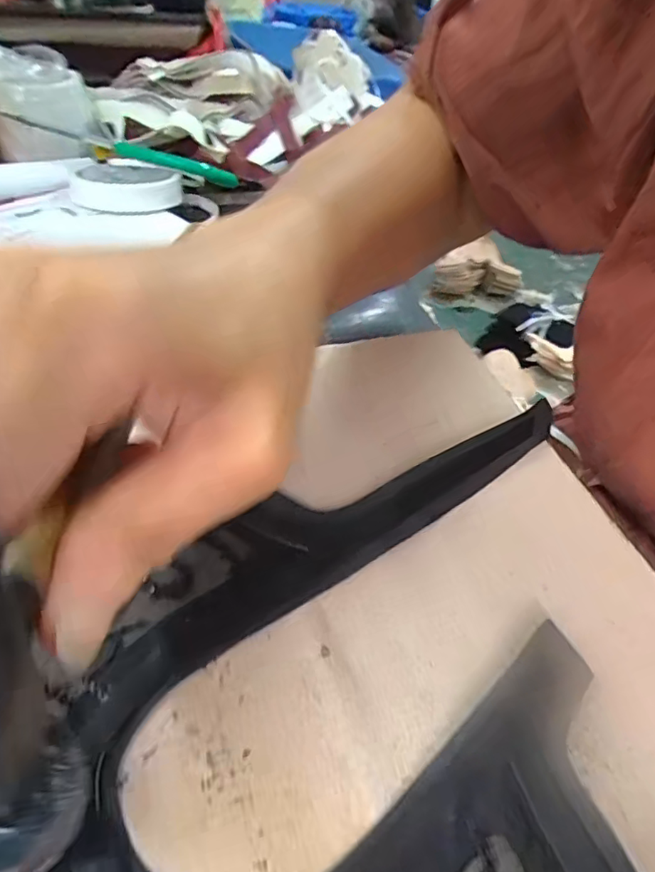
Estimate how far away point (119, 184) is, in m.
0.453
